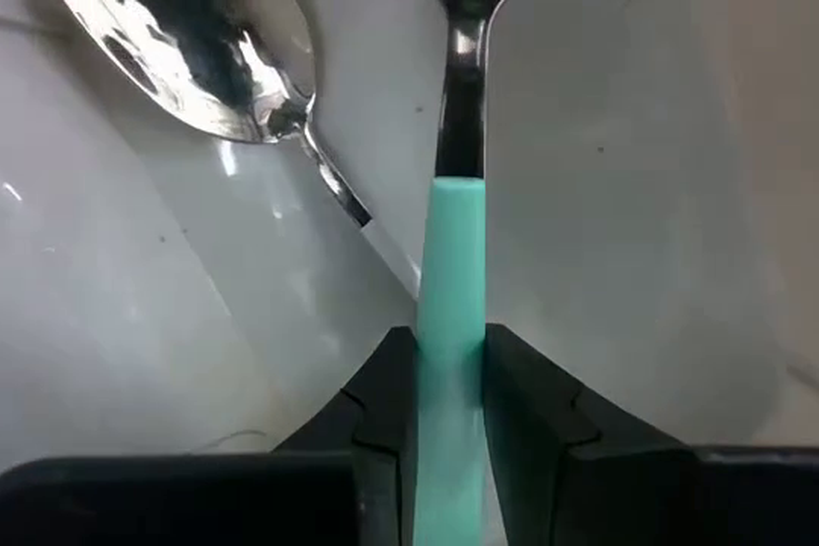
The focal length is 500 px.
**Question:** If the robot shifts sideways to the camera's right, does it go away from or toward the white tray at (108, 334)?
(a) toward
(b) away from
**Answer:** (b)

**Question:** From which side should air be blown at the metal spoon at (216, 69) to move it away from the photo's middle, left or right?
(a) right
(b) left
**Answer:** (a)

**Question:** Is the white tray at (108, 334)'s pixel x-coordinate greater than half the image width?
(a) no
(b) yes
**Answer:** (a)

